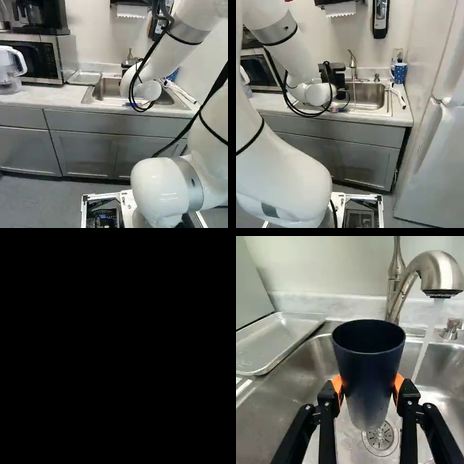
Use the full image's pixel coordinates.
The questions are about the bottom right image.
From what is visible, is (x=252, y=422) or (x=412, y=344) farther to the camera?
(x=412, y=344)

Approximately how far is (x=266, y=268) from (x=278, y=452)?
605mm

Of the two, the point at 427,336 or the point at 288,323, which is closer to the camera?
the point at 427,336

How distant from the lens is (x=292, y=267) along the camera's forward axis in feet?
1.460

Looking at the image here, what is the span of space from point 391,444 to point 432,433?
28.3cm

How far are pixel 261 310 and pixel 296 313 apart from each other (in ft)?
0.343

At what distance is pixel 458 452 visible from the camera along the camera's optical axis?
0.063 m

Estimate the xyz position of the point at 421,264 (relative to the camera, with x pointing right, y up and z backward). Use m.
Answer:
(0.100, 0.120, -0.146)

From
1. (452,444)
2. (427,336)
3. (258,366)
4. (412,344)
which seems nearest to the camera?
(452,444)

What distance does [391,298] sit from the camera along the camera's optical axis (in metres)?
0.298

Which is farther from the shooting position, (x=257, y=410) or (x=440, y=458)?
(x=257, y=410)

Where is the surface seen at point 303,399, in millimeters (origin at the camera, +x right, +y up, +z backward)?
(-126, -137, -321)

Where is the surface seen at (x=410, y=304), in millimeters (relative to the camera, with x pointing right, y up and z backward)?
(213, 162, -375)

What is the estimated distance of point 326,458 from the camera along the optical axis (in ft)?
0.250

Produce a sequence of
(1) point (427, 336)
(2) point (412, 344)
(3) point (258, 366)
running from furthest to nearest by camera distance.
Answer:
(2) point (412, 344) → (3) point (258, 366) → (1) point (427, 336)

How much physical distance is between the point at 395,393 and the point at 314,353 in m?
0.281

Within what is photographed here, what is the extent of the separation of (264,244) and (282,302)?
0.609ft

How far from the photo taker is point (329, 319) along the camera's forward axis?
481 mm

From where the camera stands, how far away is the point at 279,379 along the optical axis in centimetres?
26.2

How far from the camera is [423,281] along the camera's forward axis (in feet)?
0.443

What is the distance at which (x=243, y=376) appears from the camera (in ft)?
0.846

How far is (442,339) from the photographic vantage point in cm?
29.8

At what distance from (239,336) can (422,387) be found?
0.595 meters
